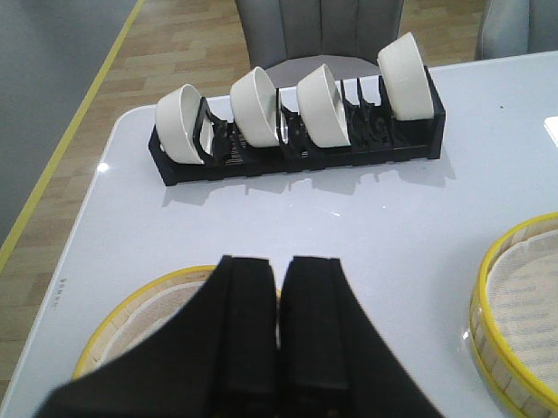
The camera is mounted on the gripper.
distance from camera to pixel (222, 111)? No need to be exact.
The camera sees pixel (222, 111) at a depth of 75 centimeters.
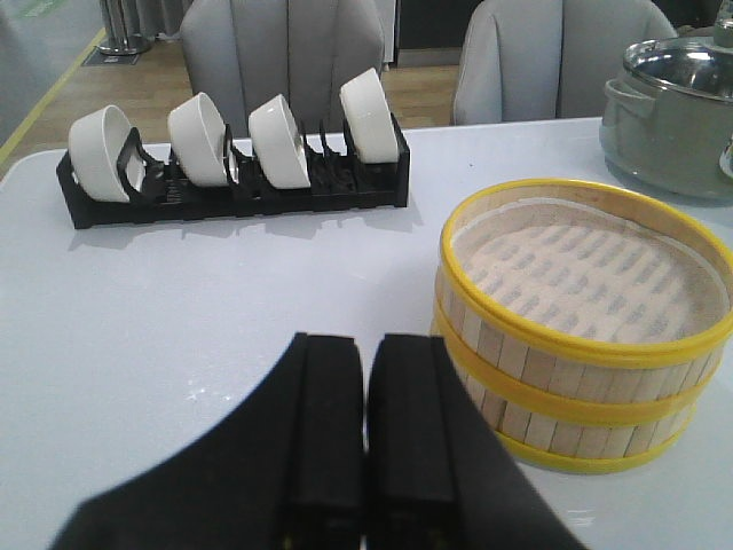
distance from camera to pixel (381, 398)? No need to be exact.
The camera sees pixel (381, 398) at a depth of 9 centimeters.
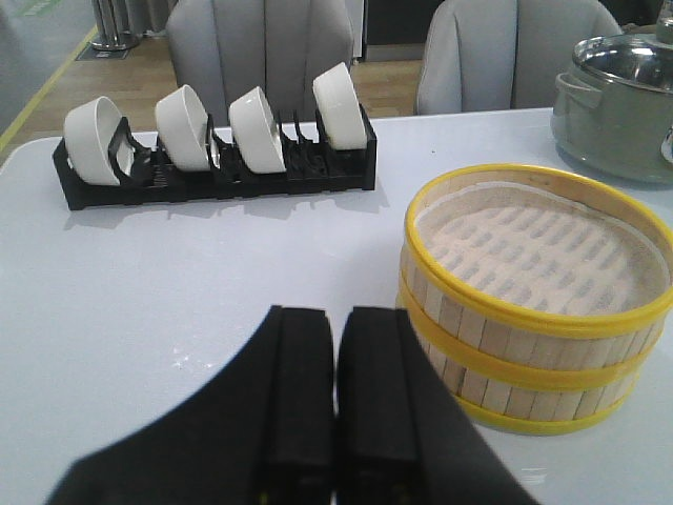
distance from camera to pixel (545, 213)? No need to be exact.
The camera sees pixel (545, 213) at a depth of 50 centimeters.
